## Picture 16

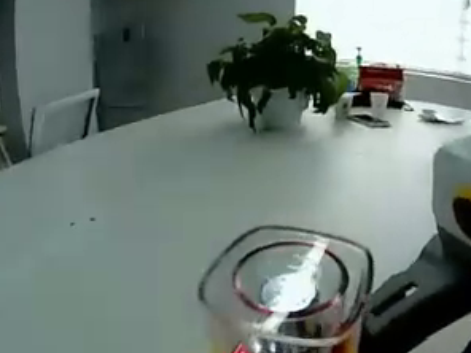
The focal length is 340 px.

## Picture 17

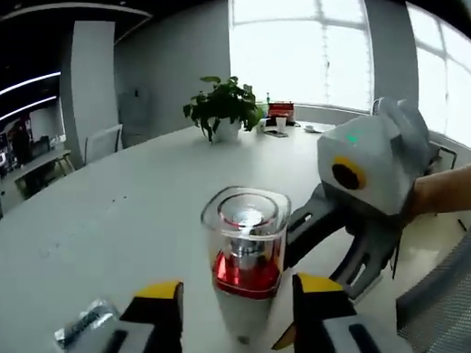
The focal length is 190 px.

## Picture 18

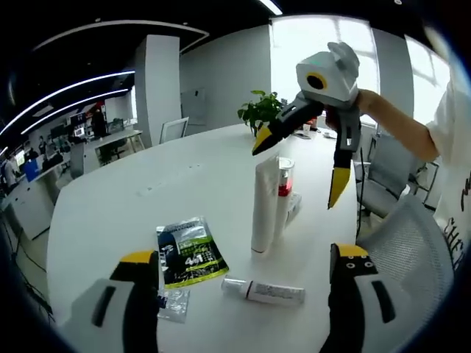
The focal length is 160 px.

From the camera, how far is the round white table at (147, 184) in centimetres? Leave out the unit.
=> 49.8
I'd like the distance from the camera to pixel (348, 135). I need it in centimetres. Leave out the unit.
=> 15.9
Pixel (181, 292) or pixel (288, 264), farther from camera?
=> pixel (288, 264)
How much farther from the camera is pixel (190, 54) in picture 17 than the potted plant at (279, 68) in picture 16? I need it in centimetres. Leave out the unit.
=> 143.3
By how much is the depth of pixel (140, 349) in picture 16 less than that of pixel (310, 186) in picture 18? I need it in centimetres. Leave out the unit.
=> 21.8
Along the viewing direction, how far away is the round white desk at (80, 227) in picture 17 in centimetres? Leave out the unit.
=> 32.0
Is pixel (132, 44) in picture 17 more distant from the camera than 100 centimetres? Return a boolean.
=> True
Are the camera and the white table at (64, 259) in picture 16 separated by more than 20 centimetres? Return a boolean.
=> True
